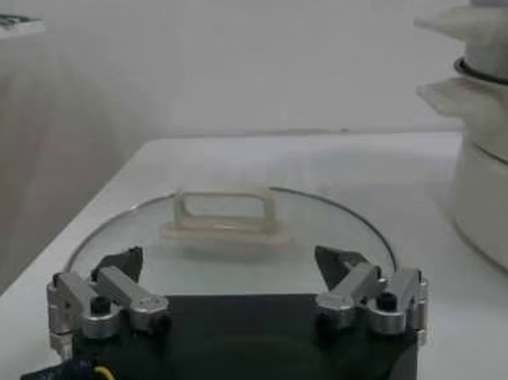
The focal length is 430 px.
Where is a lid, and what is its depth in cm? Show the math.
Location: (246, 249)
Edges: (81, 245), (383, 238)
Size in pixels = sqrt((383 - 81)^2 + (245 - 238)^2) = 302 px
Actual size: about 28.6 cm
Distance = focal length * actual size / size in pixels = 430 * 28.6 / 302 = 40.7 cm
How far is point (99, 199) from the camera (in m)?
0.528
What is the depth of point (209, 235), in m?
0.374
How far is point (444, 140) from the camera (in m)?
0.620
